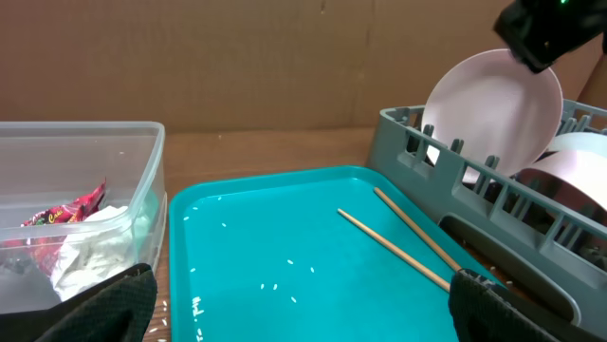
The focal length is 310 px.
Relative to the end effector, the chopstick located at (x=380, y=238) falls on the right.
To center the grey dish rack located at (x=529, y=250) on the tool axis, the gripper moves 225 mm to the right and 132 mm down.
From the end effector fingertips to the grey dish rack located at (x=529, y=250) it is 311 mm.
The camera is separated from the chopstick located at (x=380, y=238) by 361 mm.
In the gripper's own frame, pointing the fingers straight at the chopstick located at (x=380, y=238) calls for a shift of 89 mm to the right and 157 mm down.
